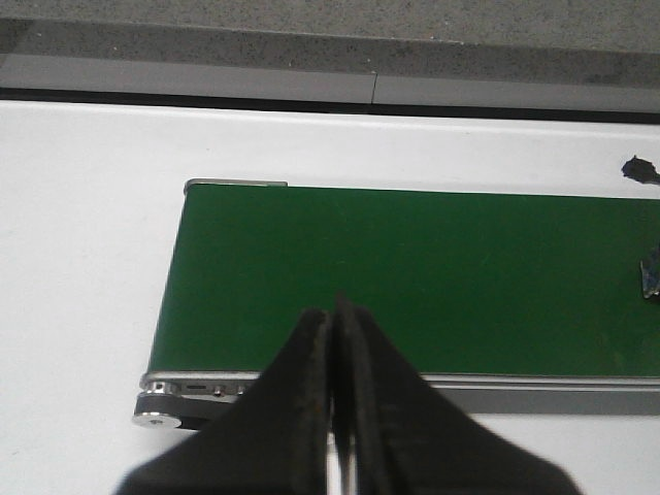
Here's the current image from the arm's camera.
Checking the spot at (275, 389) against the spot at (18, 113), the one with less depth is the spot at (275, 389).
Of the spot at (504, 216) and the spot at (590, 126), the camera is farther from the spot at (590, 126).
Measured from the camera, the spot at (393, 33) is 489 mm away.
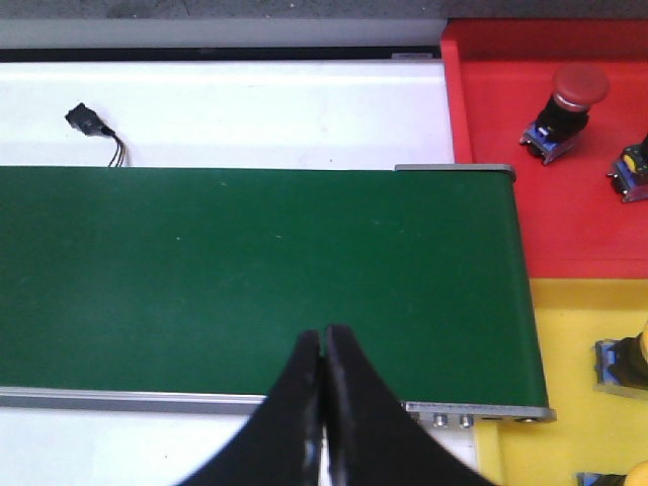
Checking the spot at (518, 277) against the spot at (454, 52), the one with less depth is the spot at (518, 277).
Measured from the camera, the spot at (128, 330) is 290 mm away.
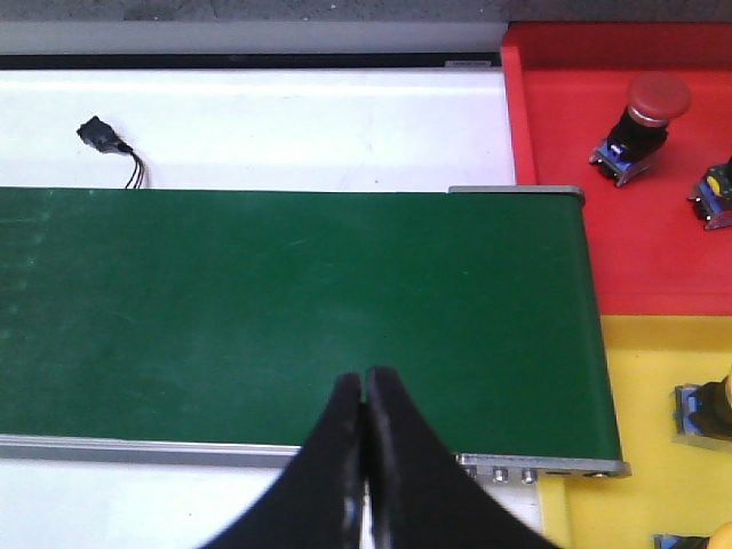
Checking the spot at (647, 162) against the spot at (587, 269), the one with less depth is the spot at (587, 269).
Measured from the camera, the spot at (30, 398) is 288 mm away.
